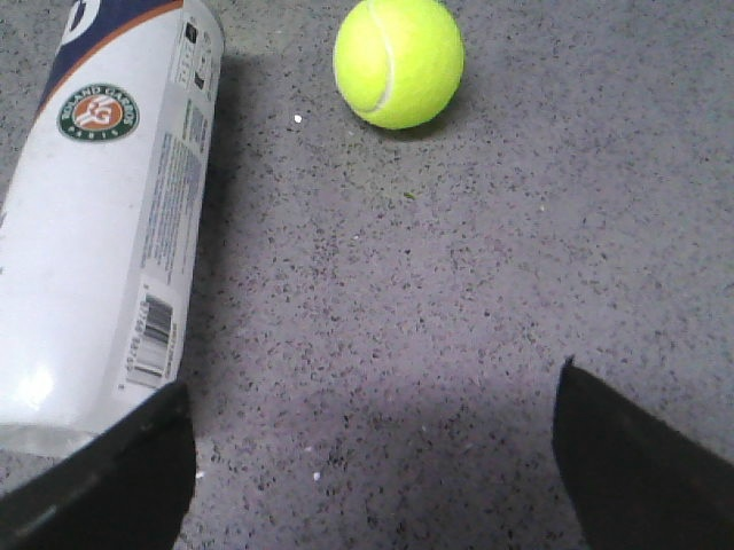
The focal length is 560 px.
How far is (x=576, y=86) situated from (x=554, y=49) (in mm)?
32

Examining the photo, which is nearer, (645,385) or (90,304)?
(90,304)

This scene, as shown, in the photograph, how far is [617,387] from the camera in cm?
24.5

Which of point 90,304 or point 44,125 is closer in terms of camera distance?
point 90,304

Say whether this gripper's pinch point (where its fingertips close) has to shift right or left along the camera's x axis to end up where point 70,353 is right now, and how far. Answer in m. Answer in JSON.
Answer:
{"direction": "left", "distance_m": 0.096}

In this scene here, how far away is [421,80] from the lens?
27.1cm

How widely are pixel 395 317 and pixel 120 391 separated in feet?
0.392

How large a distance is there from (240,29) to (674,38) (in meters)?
0.270

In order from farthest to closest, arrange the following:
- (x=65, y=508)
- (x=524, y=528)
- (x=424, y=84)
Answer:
(x=424, y=84) > (x=524, y=528) > (x=65, y=508)

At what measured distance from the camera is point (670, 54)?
34.6 cm

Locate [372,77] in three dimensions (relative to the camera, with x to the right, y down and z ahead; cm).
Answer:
(0.4, -8.8, 27.1)

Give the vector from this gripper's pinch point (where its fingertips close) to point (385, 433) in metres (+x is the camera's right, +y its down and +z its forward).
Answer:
(0.006, 0.040, 0.119)

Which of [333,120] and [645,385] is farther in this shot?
[333,120]

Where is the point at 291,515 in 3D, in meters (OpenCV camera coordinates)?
(-0.028, 0.098, 0.220)

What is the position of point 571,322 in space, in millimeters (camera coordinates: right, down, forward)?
(95, 28, 259)

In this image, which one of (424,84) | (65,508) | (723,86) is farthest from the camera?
(723,86)

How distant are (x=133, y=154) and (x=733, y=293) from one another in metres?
0.273

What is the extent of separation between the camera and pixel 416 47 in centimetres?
26.6

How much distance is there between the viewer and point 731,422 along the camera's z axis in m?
0.239

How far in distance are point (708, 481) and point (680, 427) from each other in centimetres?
19.1

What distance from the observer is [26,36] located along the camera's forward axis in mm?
348

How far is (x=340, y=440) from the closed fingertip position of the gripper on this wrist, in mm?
125

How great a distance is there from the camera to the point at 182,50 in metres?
0.253

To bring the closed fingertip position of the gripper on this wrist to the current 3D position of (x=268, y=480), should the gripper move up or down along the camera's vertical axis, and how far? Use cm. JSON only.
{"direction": "down", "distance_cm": 5.5}

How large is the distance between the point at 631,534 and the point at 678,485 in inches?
0.75

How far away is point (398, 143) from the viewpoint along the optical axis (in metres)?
0.309

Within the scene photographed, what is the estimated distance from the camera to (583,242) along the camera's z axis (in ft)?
0.919
